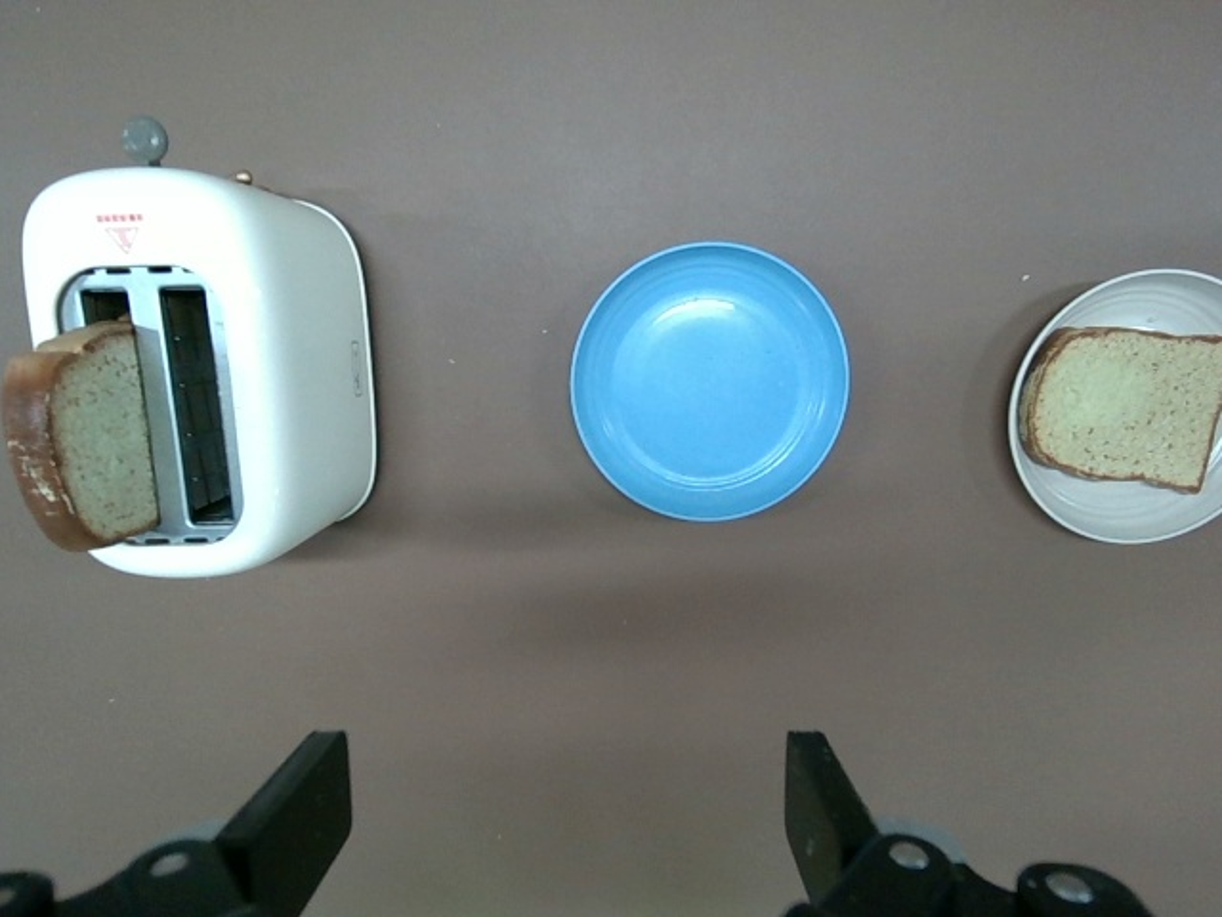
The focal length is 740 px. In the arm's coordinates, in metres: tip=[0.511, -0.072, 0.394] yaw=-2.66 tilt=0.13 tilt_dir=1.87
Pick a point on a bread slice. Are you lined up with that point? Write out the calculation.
Bread slice: pixel (73, 396)
Going straight down, the gripper lands at: (615, 435)
Offset right in the image ≈ -0.249 m
Offset up in the image ≈ 0.058 m
Image right, in the arm's axes = (cos(yaw), sin(yaw)) = (cos(-2.66), sin(-2.66)) = (-0.886, -0.463)
Image up, in the arm's axes = (-sin(yaw), cos(yaw)) = (0.463, -0.886)
Move = offset right × image right + offset up × image up = -0.249 × (-0.886, -0.463) + 0.058 × (0.463, -0.886) = (0.247, 0.064) m
Target = tip + move = (0.511, -0.072) + (0.247, 0.064) = (0.758, -0.008) m
Distance to move = √(0.247² + 0.064²) = 0.255 m
Lined up (within 0.02 m)? 0.255 ≥ 0.02, so no
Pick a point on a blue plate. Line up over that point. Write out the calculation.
Blue plate: pixel (711, 358)
Going straight down, the gripper lands at: (615, 435)
Offset right in the image ≈ 0.070 m
Offset up in the image ≈ 0.055 m
Image right, in the arm's axes = (cos(yaw), sin(yaw)) = (cos(-2.66), sin(-2.66)) = (-0.886, -0.463)
Image up, in the arm's axes = (-sin(yaw), cos(yaw)) = (0.463, -0.886)
Move = offset right × image right + offset up × image up = 0.070 × (-0.886, -0.463) + 0.055 × (0.463, -0.886) = (-0.037, -0.081) m
Target = tip + move = (0.511, -0.072) + (-0.037, -0.081) = (0.474, -0.153) m
Distance to move = √((-0.037)² + (-0.081)²) = 0.089 m
Lined up to begin with (within 0.02 m)? 0.089 ≥ 0.02, so no
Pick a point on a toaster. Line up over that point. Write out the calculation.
Toaster: pixel (235, 277)
Going straight down, the gripper lands at: (615, 435)
Offset right in the image ≈ -0.194 m
Offset up in the image ≈ 0.112 m
Image right, in the arm's axes = (cos(yaw), sin(yaw)) = (cos(-2.66), sin(-2.66)) = (-0.886, -0.463)
Image up, in the arm's axes = (-sin(yaw), cos(yaw)) = (0.463, -0.886)
Move = offset right × image right + offset up × image up = -0.194 × (-0.886, -0.463) + 0.112 × (0.463, -0.886) = (0.224, -0.009) m
Target = tip + move = (0.511, -0.072) + (0.224, -0.009) = (0.735, -0.081) m
Distance to move = √(0.224² + (-0.009)²) = 0.224 m
Lined up to begin with (within 0.02 m)? 0.224 ≥ 0.02, so no
